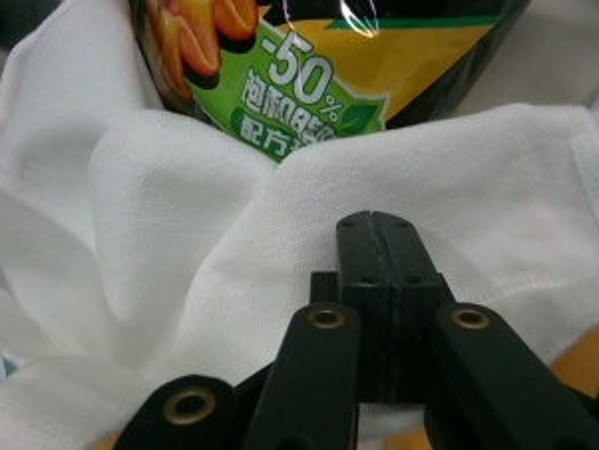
In this picture, how far from the camera is the chip bag seen at <331, 72>, in inches? Leave out the unit. Answer: 5.1
In this picture, how far from the camera is the cloth seen at <510, 192>, in inches? Leave out the unit. Answer: 4.3
In this picture, how far from the camera is the point at <450, 419>, in inches? Leave out the unit. Answer: 2.6
